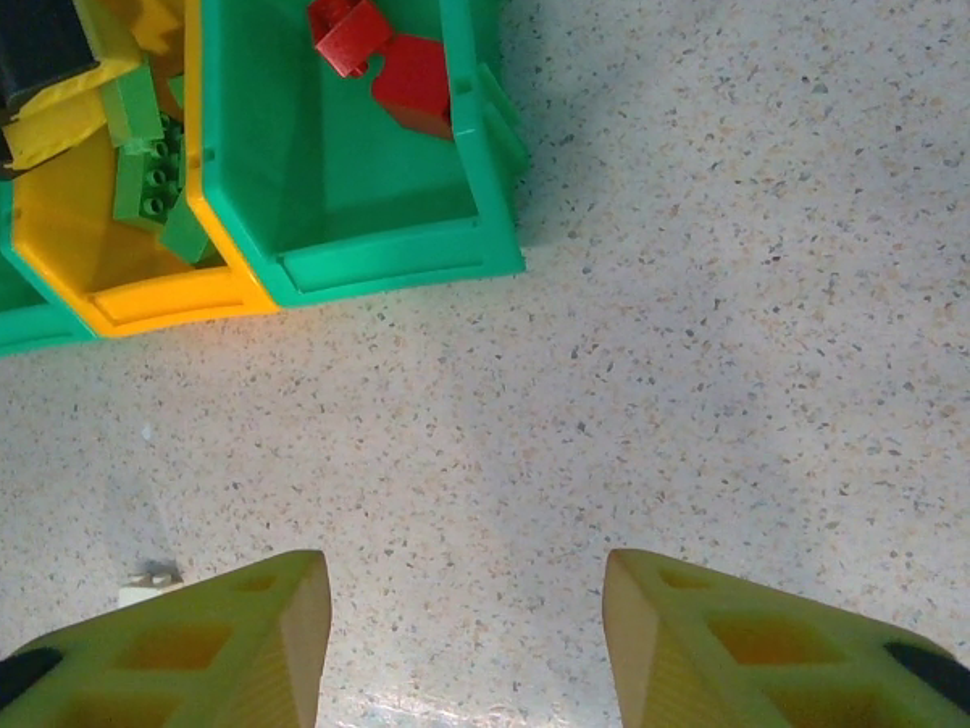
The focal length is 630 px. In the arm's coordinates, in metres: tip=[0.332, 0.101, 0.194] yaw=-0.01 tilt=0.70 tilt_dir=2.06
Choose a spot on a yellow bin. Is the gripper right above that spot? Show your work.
Yellow bin: at (125, 284)
Spot straight below the gripper: (630, 489)
Error right in the picture ≈ -0.240 m
Error up in the picture ≈ 0.101 m
Picture right, in the arm's axes = (cos(yaw), sin(yaw)) = (cos(-0.01), sin(-0.01)) = (1.000, -0.010)
Picture up, in the arm's axes = (-sin(yaw), cos(yaw)) = (0.010, 1.000)
Move = error right × picture right + error up × picture up = -0.240 × (1.000, -0.010) + 0.101 × (0.010, 1.000) = (-0.239, 0.103) m
New position = tip + move = (0.332, 0.101) + (-0.239, 0.103) = (0.093, 0.204) m
Distance to move = √((-0.239)² + 0.103²) = 0.260 m
Lined up (within 0.02 m)? 0.260 ≥ 0.02, so no
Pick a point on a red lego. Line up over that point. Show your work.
Red lego: at (351, 29)
Spot straight below the gripper: (630, 489)
Error right in the picture ≈ -0.101 m
Error up in the picture ≈ 0.198 m
Picture right, in the arm's axes = (cos(yaw), sin(yaw)) = (cos(-0.01), sin(-0.01)) = (1.000, -0.010)
Picture up, in the arm's axes = (-sin(yaw), cos(yaw)) = (0.010, 1.000)
Move = error right × picture right + error up × picture up = -0.101 × (1.000, -0.010) + 0.198 × (0.010, 1.000) = (-0.099, 0.199) m
New position = tip + move = (0.332, 0.101) + (-0.099, 0.199) = (0.233, 0.300) m
Distance to move = √((-0.099)² + 0.199²) = 0.222 m
Already lined up (within 0.02 m)? 0.222 ≥ 0.02, so no
